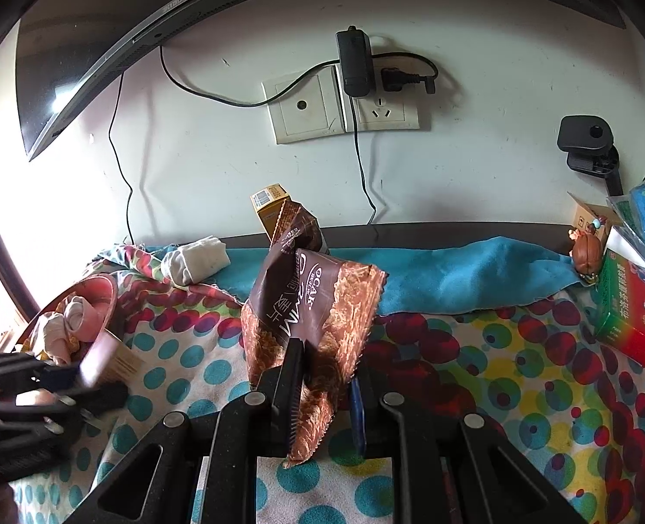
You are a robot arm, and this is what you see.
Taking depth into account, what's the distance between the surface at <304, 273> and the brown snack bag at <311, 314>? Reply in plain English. Estimated: 22mm.
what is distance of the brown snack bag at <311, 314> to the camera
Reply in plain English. 119mm or so.
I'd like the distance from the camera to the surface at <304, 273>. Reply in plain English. I'd estimate 131mm.
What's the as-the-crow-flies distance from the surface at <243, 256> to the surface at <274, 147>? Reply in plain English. Close to 132mm.
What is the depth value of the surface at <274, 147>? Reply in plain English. It's about 288mm away.
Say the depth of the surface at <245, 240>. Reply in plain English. Roughly 348mm from the viewpoint.
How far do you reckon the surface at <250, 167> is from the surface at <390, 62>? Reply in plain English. Best guess: 203mm.
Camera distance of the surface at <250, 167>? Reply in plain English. Around 309mm.
